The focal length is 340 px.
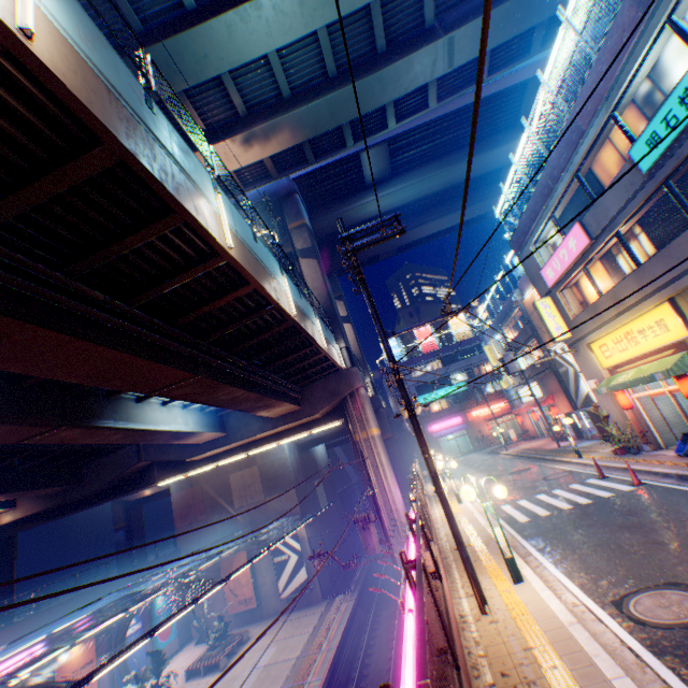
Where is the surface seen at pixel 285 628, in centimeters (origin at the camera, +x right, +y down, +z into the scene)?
(-432, 2095, 2534)

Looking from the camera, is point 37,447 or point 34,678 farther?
point 37,447

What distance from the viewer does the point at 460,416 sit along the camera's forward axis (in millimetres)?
51531

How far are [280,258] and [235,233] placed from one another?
4222mm

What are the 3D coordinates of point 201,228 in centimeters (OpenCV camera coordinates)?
(-325, -264, 784)

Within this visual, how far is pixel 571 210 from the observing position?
51.5 feet

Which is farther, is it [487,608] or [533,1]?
[533,1]

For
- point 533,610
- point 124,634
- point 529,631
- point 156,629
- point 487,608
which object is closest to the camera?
point 529,631

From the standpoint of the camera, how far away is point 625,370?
15430 millimetres

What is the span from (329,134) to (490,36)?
10840 millimetres

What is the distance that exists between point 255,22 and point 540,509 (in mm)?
24161

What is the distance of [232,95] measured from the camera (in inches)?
768

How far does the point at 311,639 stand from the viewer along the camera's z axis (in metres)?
22.4

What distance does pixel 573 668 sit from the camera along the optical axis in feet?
15.7

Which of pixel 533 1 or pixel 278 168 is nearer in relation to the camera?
pixel 533 1

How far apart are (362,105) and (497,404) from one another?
43.6 m

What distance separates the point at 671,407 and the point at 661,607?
13701 mm

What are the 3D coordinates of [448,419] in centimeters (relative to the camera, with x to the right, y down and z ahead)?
(1571, 1136, 5156)

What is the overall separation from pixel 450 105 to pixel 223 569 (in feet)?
140

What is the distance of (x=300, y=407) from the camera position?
23094mm

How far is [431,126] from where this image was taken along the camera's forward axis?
1097 inches

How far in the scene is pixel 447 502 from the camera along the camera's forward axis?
750 centimetres

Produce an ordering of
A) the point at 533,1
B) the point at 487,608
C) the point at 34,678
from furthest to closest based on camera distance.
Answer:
the point at 533,1 > the point at 34,678 > the point at 487,608
